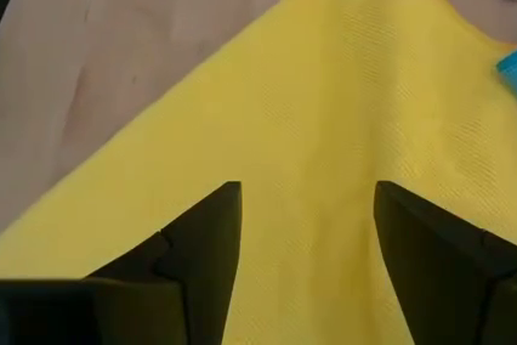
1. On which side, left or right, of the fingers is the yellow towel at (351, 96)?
right
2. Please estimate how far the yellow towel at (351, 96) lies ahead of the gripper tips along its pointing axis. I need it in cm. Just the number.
9.8
